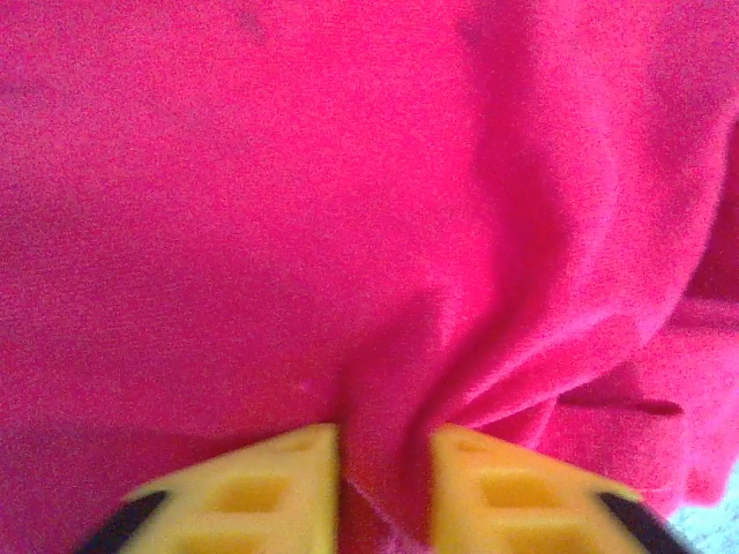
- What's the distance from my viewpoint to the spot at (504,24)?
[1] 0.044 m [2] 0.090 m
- [2]
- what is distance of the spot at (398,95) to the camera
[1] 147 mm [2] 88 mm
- [2]
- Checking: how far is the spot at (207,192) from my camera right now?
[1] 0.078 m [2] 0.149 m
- [1]
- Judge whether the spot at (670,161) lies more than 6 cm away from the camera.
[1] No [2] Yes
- [2]
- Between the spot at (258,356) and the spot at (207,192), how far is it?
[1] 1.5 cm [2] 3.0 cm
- [2]
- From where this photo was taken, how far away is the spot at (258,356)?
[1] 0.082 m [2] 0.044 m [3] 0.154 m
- [1]
